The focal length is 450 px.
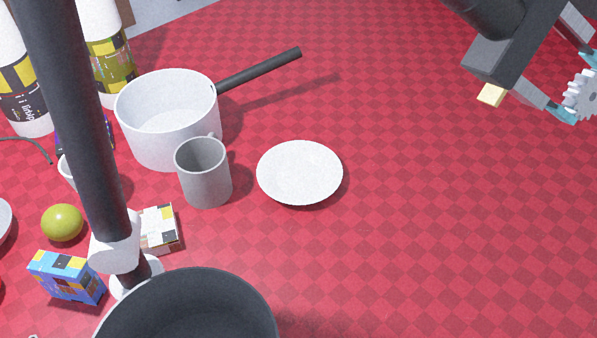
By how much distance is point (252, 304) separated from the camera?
54.4 centimetres

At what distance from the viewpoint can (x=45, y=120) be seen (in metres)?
0.836

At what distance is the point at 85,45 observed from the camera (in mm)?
358

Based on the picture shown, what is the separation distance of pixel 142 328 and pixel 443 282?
40.6cm

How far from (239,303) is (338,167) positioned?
294mm

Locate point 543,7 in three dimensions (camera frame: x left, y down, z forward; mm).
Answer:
(-208, -138, 387)

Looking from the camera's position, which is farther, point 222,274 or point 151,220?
point 151,220

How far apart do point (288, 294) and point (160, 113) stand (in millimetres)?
455

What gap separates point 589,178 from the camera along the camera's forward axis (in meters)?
0.762

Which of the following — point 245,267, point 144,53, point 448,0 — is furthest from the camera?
point 144,53

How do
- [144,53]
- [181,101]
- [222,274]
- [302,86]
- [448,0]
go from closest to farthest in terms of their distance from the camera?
1. [448,0]
2. [222,274]
3. [181,101]
4. [302,86]
5. [144,53]

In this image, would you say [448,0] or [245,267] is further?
[245,267]

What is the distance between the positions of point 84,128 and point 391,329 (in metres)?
0.442

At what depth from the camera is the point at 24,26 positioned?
0.321 m

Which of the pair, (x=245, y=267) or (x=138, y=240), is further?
(x=245, y=267)

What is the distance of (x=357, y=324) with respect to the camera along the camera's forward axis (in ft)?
1.967

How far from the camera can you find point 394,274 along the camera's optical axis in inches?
25.49

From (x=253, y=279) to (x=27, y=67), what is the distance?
527mm

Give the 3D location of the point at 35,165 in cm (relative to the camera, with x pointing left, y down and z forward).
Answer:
(46.2, -0.6, 79.9)

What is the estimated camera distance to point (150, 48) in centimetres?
103.8

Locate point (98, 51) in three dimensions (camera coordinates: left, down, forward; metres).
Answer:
(0.351, -0.207, 0.797)

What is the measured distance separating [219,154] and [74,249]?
258 mm

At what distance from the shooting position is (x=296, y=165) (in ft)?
2.579
